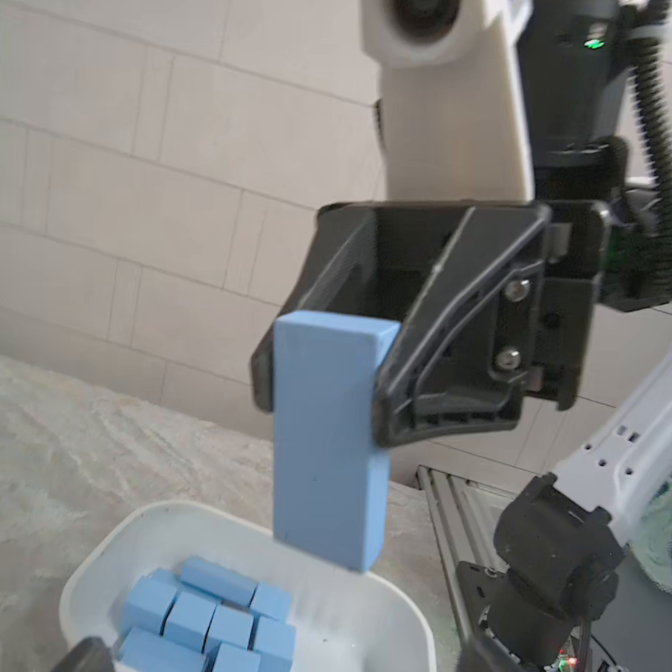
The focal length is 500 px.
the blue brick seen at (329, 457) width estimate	2.9cm.
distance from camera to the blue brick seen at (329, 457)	13.3cm.
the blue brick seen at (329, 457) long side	6.4cm.
